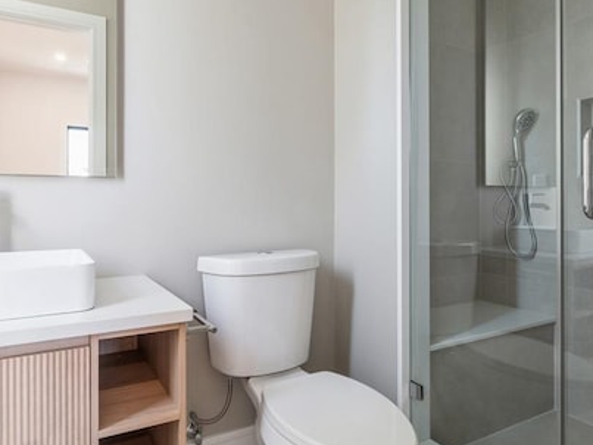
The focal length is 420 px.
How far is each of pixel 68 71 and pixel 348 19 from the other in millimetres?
1137

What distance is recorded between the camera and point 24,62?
1198 millimetres

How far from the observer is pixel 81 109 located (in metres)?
1.29

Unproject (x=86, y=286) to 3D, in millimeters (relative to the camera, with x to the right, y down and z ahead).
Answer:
(-489, 147, 932)

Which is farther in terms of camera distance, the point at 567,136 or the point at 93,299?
the point at 567,136

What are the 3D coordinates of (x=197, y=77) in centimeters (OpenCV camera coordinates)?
(-37, -53, 149)

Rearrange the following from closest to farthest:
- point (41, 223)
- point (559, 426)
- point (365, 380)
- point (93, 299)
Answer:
1. point (93, 299)
2. point (41, 223)
3. point (559, 426)
4. point (365, 380)

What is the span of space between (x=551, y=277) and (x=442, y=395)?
549 mm

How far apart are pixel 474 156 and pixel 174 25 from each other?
1.18 metres

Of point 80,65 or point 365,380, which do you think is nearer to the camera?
point 80,65

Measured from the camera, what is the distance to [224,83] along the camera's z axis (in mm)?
1551

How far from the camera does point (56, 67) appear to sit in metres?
1.24

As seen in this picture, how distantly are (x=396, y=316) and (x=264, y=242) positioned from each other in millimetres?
564

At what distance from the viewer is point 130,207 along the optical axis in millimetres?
1376

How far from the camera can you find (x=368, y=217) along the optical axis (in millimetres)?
1708

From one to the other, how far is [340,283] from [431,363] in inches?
18.7

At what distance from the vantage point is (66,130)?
49.7 inches

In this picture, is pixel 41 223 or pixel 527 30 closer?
pixel 41 223

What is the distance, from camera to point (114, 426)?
0.96 meters

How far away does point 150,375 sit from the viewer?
1.21 meters

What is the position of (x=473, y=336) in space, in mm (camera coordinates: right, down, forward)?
(633, 413, 1614)

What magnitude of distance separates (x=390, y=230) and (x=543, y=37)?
846 mm

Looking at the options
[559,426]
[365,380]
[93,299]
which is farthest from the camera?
[365,380]
